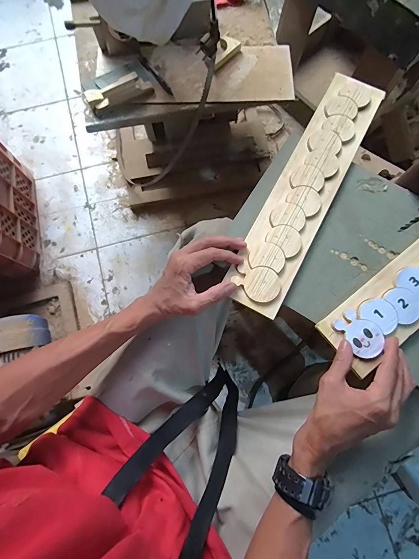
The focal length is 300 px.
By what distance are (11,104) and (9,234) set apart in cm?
62.3

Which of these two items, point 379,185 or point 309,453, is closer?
point 309,453

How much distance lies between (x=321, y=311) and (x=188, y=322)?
0.177m

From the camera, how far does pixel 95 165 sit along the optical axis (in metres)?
1.050

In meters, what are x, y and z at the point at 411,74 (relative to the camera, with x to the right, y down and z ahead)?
(0.671, -0.683, 1.002)

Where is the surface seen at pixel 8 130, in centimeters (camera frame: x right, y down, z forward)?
(-72.7, -53.6, 108.7)

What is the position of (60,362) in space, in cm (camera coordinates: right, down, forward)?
(-17.1, 9.4, 34.5)

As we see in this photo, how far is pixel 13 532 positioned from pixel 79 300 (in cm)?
76.8

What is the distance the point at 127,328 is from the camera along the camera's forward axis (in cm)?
37.6

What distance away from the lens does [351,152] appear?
43.9cm

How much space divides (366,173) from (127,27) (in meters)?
0.490

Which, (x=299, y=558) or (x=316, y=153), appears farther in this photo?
(x=316, y=153)

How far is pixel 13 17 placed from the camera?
1.189 metres

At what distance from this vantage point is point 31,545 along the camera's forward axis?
0.690 feet

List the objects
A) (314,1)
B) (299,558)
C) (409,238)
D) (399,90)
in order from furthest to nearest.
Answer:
(399,90) → (314,1) → (409,238) → (299,558)

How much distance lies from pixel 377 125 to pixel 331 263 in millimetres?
903

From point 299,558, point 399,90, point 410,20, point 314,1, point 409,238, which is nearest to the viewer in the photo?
point 299,558

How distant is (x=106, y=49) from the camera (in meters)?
0.688

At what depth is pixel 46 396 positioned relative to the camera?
1.131 ft

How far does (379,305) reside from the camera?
1.245 ft

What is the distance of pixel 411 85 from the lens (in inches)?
39.85

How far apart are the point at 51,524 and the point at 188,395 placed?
0.736 ft

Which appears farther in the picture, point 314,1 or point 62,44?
point 62,44
